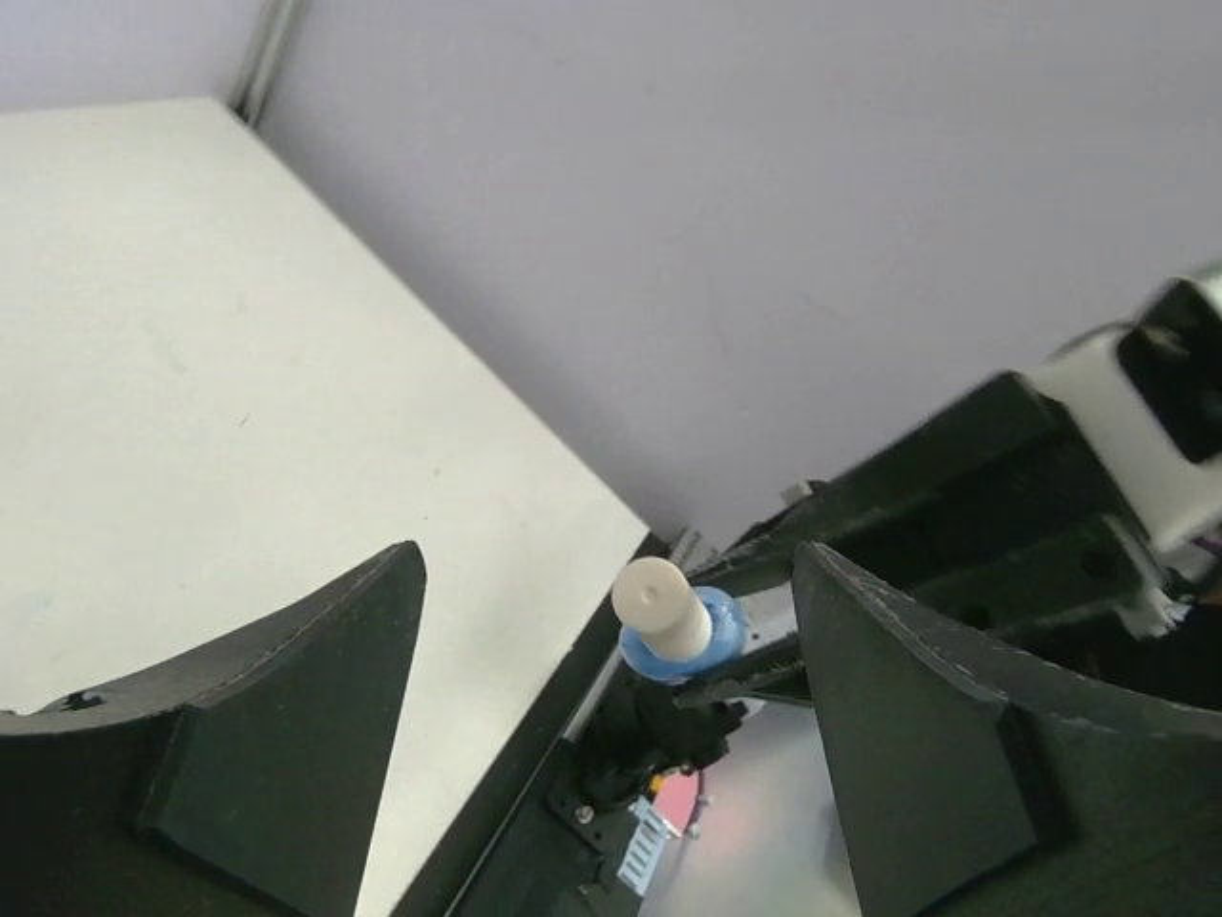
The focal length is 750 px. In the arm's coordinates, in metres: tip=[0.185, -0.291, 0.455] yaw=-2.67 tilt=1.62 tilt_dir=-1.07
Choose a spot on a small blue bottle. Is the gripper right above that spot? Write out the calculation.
Small blue bottle: pixel (680, 631)
Where the gripper would land: below the picture
Gap right in the picture ~ 0.040 m
Gap up in the picture ~ 0.009 m
Picture right, in the arm's axes = (cos(yaw), sin(yaw)) = (cos(-2.67), sin(-2.67)) = (-0.891, -0.454)
Picture up, in the arm's axes = (-sin(yaw), cos(yaw)) = (0.454, -0.891)
Move = gap right * picture right + gap up * picture up = 0.040 * (-0.891, -0.454) + 0.009 * (0.454, -0.891) = (-0.032, -0.026) m
Target = tip + move = (0.185, -0.291) + (-0.032, -0.026) = (0.153, -0.317) m
Distance to move = sqrt((-0.032)**2 + (-0.026)**2) = 0.041 m
Lined up (within 0.02 m)? 0.041 >= 0.02, so no
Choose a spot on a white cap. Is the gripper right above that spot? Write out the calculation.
White cap: pixel (655, 600)
Where the gripper would land: below the picture
Gap right in the picture ~ 0.028 m
Gap up in the picture ~ 0.011 m
Picture right, in the arm's axes = (cos(yaw), sin(yaw)) = (cos(-2.67), sin(-2.67)) = (-0.891, -0.454)
Picture up, in the arm's axes = (-sin(yaw), cos(yaw)) = (0.454, -0.891)
Move = gap right * picture right + gap up * picture up = 0.028 * (-0.891, -0.454) + 0.011 * (0.454, -0.891) = (-0.020, -0.023) m
Target = tip + move = (0.185, -0.291) + (-0.020, -0.023) = (0.165, -0.314) m
Distance to move = sqrt((-0.020)**2 + (-0.023)**2) = 0.030 m
Lined up (within 0.02 m)? 0.030 >= 0.02, so no
